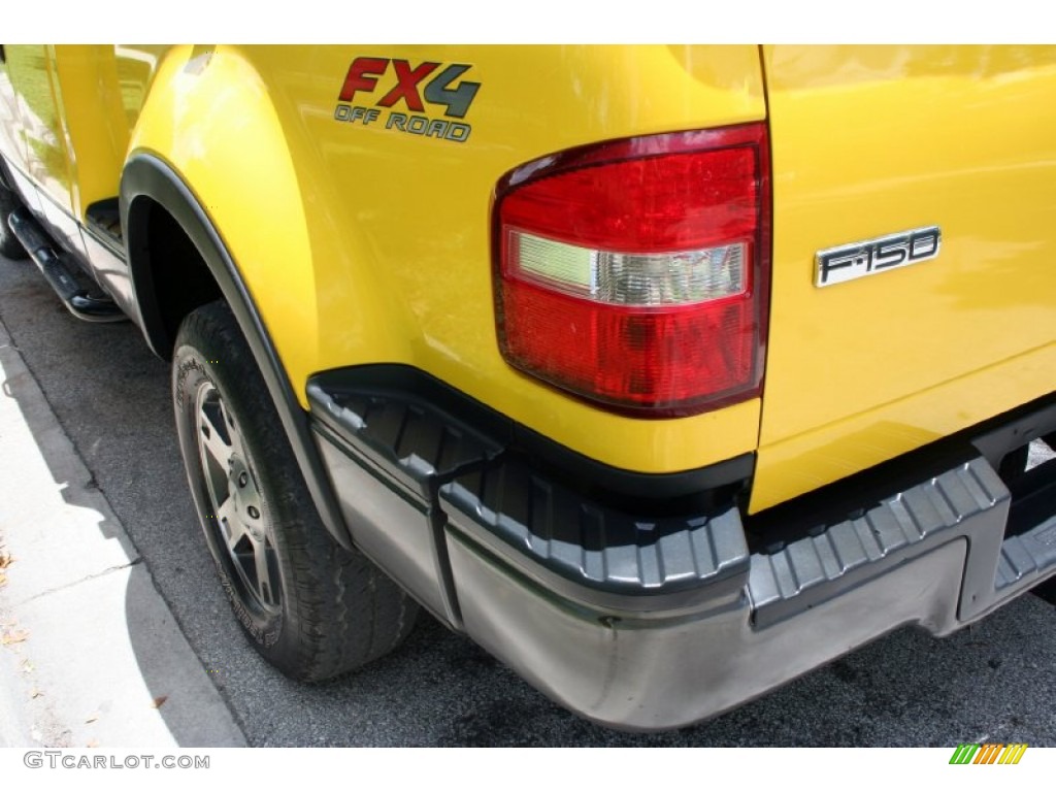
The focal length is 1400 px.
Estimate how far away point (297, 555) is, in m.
2.199
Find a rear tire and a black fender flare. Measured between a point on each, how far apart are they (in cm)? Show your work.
Rear tire: at (270, 518), depth ≈ 220.6 cm
Black fender flare: at (234, 295), depth ≈ 202.0 cm
Gap across the image ≈ 33.9 cm
Depth gap = 220.6 - 202.0 = 18.6 cm
Straight-line distance = √(gap across the image² + depth gap²) = √(33.9² + 18.6²) = 38.7 cm
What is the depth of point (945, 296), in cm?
175.6
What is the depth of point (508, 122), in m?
1.618
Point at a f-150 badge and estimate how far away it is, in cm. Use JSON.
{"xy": [876, 256], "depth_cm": 166.1}
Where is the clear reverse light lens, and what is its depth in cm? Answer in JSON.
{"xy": [631, 271], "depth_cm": 159.0}
